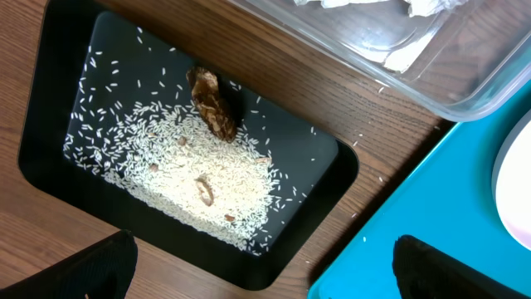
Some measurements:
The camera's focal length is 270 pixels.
The along-axis distance from the fingertips to the teal tray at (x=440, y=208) works out to 14.5 cm.
With respect to the fingers, the teal tray is located on the right.
